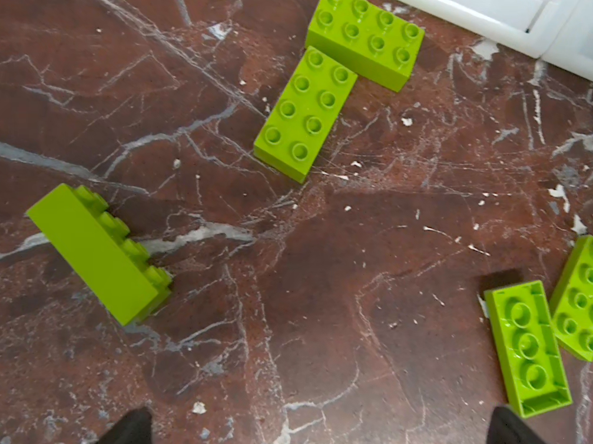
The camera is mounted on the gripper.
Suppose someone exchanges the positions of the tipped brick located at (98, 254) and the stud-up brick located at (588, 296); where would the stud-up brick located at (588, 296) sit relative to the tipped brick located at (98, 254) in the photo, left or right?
left
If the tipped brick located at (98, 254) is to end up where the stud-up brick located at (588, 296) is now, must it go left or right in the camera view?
right
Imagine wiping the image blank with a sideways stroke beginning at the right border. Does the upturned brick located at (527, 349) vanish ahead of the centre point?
yes
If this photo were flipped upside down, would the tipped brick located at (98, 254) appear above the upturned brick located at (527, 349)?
no
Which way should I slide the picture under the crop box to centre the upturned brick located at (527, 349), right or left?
left
